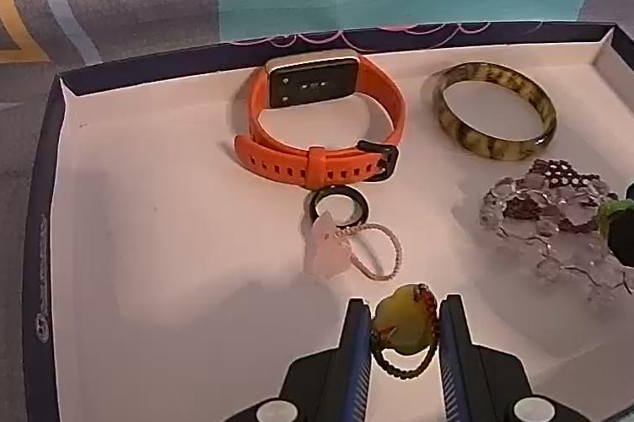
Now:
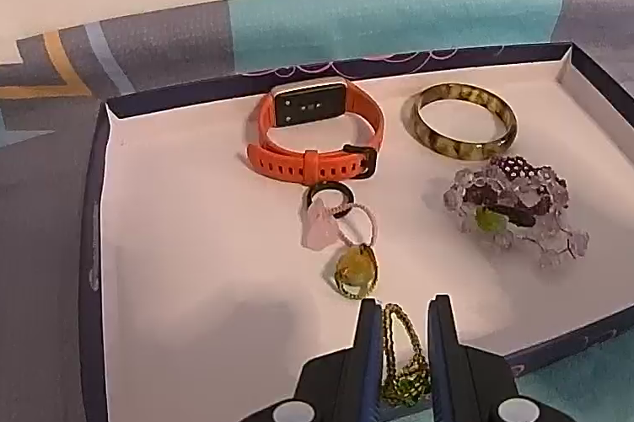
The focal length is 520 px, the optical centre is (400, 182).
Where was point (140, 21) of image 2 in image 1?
out of view
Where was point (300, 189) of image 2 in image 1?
[301, 194]
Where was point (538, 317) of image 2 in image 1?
[587, 365]
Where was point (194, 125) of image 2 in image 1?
[168, 105]
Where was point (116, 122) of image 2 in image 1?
[73, 100]
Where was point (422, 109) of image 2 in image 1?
[447, 93]
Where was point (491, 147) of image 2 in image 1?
[528, 147]
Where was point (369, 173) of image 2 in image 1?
[386, 174]
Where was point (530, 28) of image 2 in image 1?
[560, 1]
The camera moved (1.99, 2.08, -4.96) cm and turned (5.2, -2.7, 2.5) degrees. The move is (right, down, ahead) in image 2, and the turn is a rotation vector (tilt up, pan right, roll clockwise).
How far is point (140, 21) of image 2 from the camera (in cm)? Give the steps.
Match in image 1: out of view, so can't triangulate
Depth by eye ≈ 28.1 cm
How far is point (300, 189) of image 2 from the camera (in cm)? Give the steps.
Match in image 1: (301, 194)
Lens distortion: small
Without the rotation = (301, 194) rotated by (-5.2, 2.7, -2.5) degrees = (327, 245)
Shift in y = 245 - 189 = 56 px
Pixels from centre = 245 - 182 = 63 px
Depth = (focal length * move down - pixels from centre * move ahead) / shift = (520 * 2.08 - 63 * (-4.96)) / 56 = (1081.6 - (-312.48)) / 56 = 1394.08 / 56 = 24.9 cm
